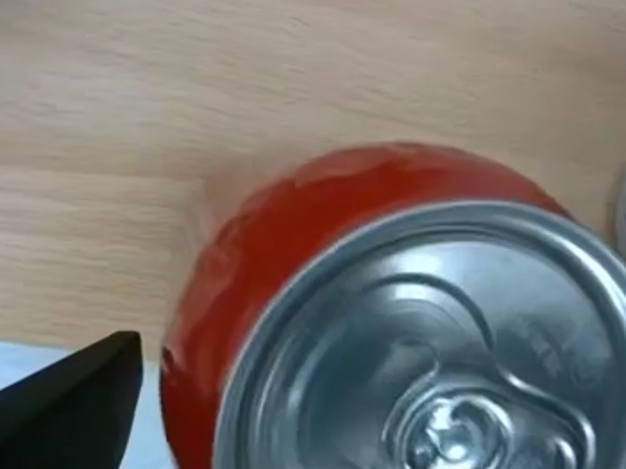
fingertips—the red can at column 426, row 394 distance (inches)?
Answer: 1.7 inches
